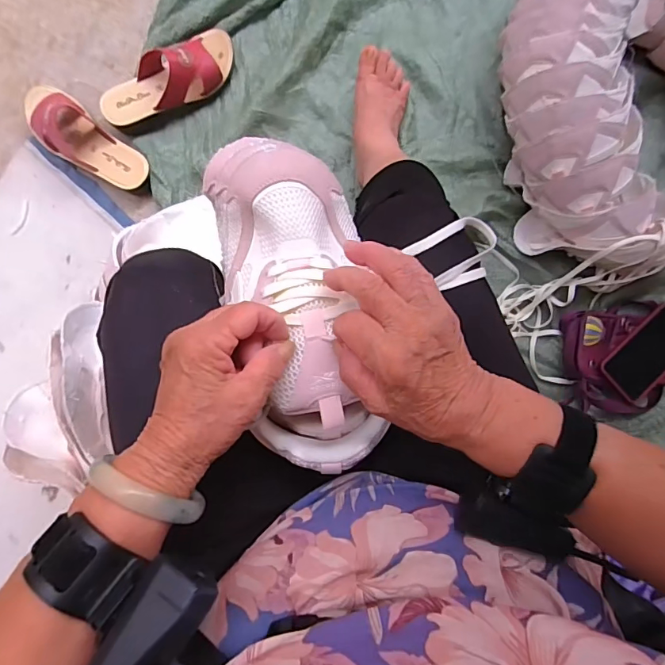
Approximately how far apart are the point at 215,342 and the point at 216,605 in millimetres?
170

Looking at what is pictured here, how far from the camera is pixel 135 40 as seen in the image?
0.77 metres

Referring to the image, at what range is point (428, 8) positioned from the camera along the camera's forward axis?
75.4cm

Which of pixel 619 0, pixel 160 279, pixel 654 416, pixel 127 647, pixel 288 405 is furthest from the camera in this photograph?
pixel 654 416

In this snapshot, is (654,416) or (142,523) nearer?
(142,523)

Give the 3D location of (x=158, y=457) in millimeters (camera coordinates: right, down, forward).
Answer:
(-95, 69, 251)

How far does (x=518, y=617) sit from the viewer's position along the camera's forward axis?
21.5 centimetres

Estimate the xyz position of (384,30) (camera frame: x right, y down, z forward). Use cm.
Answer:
(8.7, -49.8, 76.0)

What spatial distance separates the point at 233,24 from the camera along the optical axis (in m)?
0.75

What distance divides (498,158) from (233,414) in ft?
2.19

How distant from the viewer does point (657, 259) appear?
0.63 meters

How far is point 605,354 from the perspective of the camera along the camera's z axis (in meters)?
0.69

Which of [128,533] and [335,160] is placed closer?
[128,533]

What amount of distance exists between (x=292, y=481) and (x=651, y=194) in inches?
25.03

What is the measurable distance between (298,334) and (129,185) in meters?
0.54

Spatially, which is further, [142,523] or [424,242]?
[424,242]

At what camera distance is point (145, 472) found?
247 mm

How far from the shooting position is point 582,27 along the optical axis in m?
0.60

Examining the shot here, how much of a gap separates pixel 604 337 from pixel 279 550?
2.057 feet

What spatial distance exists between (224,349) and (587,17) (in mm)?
678

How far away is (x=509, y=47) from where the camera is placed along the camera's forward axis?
65.6 centimetres

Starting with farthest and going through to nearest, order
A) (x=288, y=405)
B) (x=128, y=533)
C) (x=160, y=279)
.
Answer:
(x=160, y=279) > (x=288, y=405) > (x=128, y=533)

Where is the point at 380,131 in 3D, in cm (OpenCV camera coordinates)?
(7.0, -29.2, 66.6)
